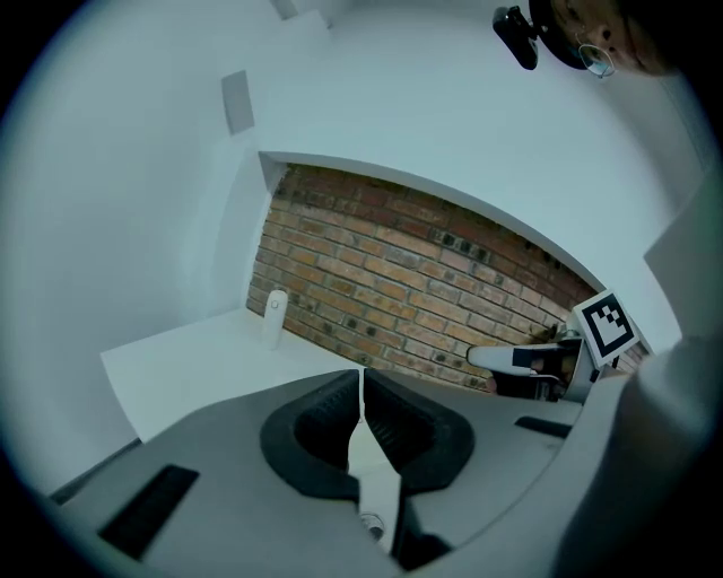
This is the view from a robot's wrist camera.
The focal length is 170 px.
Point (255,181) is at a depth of 575 mm.
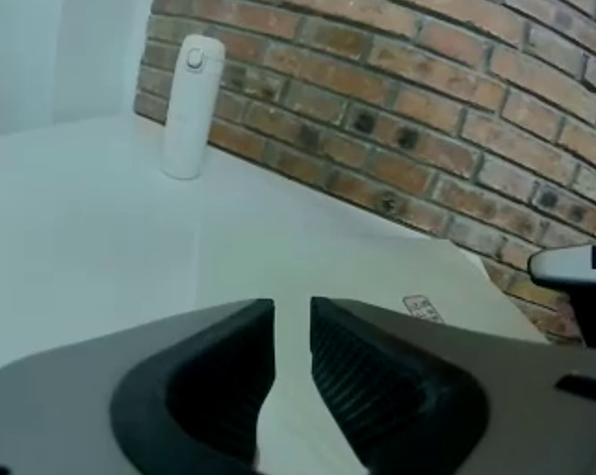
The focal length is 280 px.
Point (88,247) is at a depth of 268 mm.
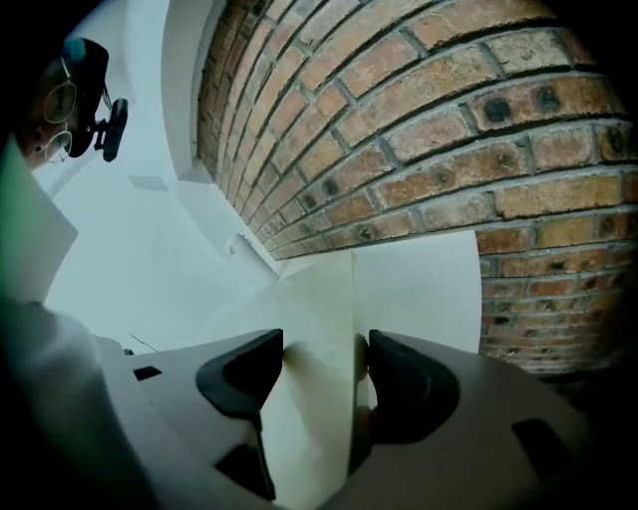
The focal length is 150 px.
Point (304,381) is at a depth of 95 mm.
